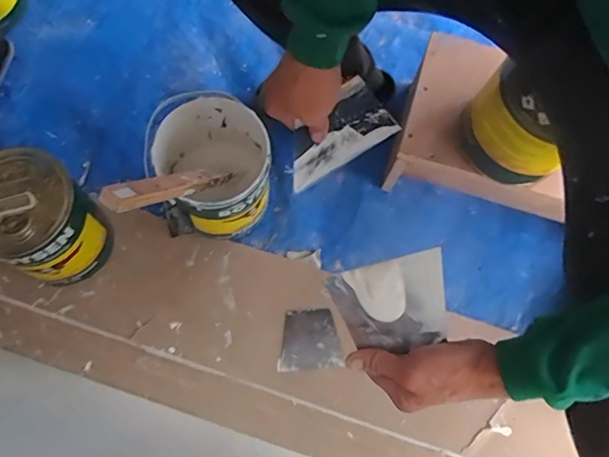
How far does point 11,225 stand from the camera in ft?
2.199

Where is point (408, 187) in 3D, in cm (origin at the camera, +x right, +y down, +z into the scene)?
(19.0, -7.5, 92.5)

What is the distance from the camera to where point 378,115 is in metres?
0.569

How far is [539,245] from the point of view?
0.916 metres

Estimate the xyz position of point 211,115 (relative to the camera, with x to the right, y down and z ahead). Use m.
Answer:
(-0.147, -0.179, 0.790)

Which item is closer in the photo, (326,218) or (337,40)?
(337,40)

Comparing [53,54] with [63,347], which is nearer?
[63,347]

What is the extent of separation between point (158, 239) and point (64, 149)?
255mm

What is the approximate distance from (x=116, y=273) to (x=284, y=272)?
0.294 meters

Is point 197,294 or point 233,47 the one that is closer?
point 197,294

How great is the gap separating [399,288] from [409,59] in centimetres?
64.1

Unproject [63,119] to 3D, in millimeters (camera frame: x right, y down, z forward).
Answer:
(-458, -208, 933)

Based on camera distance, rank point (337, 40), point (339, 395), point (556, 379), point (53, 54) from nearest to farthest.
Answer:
point (556, 379)
point (337, 40)
point (339, 395)
point (53, 54)

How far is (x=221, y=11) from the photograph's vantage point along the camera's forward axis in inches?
39.39

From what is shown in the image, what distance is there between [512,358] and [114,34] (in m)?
0.926

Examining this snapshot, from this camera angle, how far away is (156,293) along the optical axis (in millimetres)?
860

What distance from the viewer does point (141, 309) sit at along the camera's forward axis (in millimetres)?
850

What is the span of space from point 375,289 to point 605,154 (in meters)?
0.225

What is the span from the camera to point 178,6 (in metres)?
1.003

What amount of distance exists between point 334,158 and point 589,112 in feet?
0.820

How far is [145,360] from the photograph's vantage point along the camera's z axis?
2.714 feet

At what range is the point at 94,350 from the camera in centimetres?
83.1

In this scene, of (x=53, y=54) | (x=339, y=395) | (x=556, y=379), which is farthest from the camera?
(x=53, y=54)
